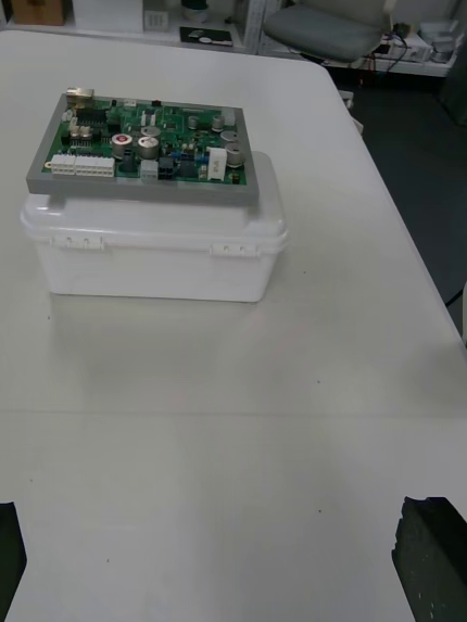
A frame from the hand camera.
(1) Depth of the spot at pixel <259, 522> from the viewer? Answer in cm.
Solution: 33.2 centimeters
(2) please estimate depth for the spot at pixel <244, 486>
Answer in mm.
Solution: 348 millimeters
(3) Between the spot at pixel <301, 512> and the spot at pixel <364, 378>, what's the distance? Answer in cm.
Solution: 15.6 centimeters
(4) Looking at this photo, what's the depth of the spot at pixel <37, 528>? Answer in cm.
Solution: 30.5 centimeters
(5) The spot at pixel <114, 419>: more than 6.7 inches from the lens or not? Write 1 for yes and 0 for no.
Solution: 1
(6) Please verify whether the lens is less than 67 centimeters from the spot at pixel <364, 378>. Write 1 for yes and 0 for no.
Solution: 1
